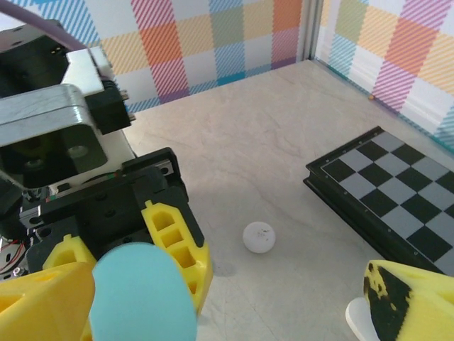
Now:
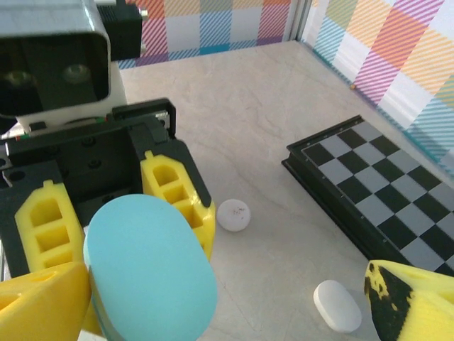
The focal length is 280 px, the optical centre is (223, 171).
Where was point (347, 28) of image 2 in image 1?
[358, 42]
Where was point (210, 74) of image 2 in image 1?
[228, 103]
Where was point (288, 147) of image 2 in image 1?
[307, 166]
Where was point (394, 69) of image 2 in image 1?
[410, 75]
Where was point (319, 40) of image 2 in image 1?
[332, 56]
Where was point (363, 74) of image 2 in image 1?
[380, 84]
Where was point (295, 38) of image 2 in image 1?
[308, 57]
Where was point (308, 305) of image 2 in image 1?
[341, 324]
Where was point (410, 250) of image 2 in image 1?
[444, 261]
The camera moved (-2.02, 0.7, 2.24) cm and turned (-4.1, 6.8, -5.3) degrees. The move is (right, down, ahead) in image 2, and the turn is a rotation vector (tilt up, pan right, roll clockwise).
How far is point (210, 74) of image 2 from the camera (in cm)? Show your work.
Same point in image 1: (228, 103)
Lens distortion: small
Without the rotation = (228, 103) rotated by (4.1, -6.8, 5.3) degrees = (202, 80)
Disparity in x = 202 - 210 = -8 px, too small to triangulate
Estimated depth ≈ 65.0 cm
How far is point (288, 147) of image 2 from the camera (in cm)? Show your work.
Same point in image 1: (307, 166)
Lens distortion: small
Without the rotation = (307, 166) rotated by (4.1, -6.8, 5.3) degrees = (273, 152)
Disparity in x = 273 - 288 = -15 px
Pixels from centre = 273 - 223 = 50 px
Depth = (focal length · move right - pixels from centre · move ahead) / disparity = (280 · (-2.02) - 50 · 2.24) / (-15) = (-565.6 - 112) / (-15) = -677.6 / (-15) = 45.2 cm
